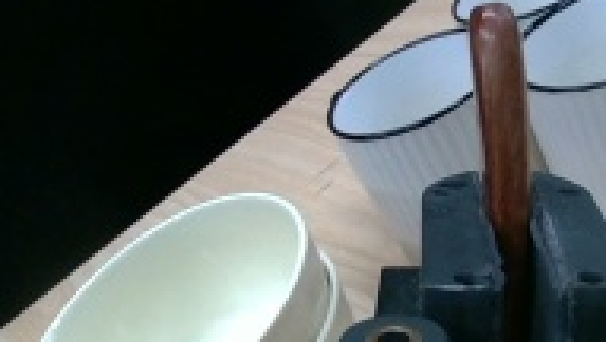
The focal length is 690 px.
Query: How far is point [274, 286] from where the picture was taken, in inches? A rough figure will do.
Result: 12 in
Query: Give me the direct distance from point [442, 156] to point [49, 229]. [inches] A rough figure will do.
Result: 48 in
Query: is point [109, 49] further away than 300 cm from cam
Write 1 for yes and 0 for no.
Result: 0
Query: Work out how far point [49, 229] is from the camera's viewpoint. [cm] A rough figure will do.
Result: 137 cm
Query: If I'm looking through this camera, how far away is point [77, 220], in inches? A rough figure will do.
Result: 55 in
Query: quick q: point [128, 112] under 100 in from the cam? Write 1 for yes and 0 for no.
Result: 1
